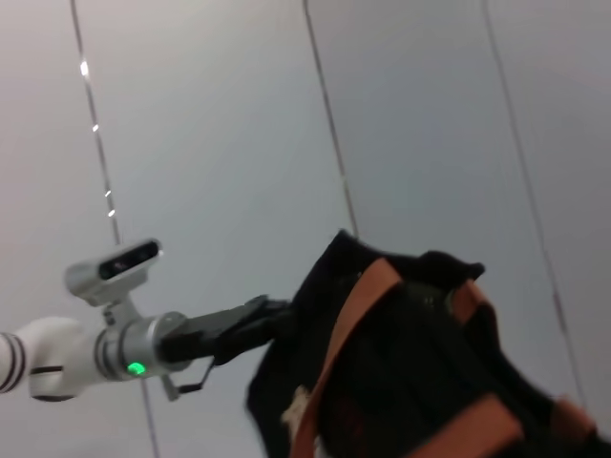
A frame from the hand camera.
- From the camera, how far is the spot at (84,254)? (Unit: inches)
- 33.7 inches, roughly.
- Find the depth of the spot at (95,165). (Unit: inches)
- Estimated at 34.6 inches.
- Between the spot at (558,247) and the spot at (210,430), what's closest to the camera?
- Going with the spot at (558,247).
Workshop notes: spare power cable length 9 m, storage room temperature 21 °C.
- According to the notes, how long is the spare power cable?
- The spare power cable is 9 m long.
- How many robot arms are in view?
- One robot arm.
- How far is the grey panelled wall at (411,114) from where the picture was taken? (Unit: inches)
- That's 34.0 inches.
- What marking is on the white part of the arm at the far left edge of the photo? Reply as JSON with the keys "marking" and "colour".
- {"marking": "bands", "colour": "black"}
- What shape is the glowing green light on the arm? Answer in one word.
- Oval
